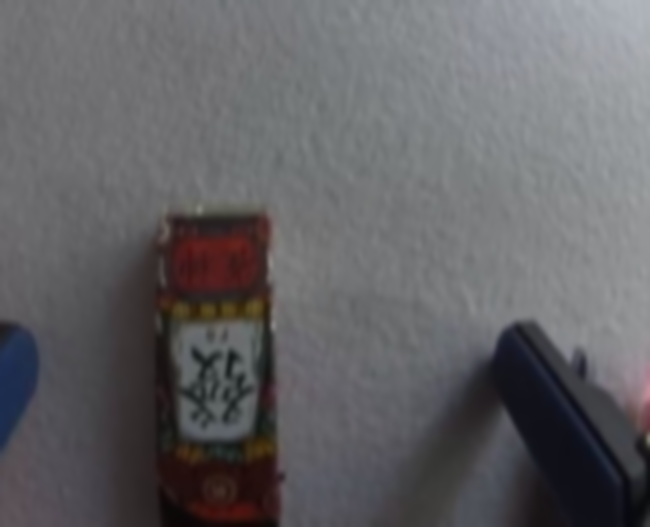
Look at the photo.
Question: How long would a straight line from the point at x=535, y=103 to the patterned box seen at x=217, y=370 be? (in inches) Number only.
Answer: 4.3

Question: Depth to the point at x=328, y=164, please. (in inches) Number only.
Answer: 5.1

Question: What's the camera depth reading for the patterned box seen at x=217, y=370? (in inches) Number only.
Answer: 4.1

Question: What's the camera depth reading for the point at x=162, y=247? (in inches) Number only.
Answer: 4.2

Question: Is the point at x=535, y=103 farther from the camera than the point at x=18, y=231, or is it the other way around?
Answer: point at x=535, y=103

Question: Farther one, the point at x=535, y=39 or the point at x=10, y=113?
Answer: point at x=535, y=39

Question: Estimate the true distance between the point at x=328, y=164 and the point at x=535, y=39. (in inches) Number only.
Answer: 3.0

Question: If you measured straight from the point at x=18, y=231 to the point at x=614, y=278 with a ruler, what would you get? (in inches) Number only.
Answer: 6.1

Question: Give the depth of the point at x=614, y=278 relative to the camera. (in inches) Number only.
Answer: 5.2

